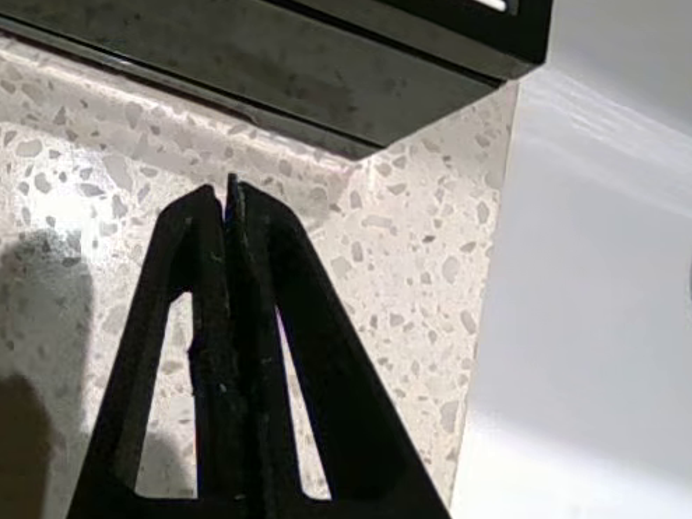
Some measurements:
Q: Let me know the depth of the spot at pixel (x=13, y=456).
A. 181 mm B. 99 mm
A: A.
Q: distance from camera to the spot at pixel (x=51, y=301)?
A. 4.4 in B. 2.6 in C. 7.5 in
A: C.
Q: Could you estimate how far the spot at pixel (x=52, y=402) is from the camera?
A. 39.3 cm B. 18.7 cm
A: B.
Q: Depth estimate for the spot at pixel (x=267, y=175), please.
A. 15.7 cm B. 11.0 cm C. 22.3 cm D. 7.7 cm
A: C.
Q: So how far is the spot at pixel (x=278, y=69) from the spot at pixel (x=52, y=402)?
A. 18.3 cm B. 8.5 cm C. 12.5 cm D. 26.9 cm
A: B.
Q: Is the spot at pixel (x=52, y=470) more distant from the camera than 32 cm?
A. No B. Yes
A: A.
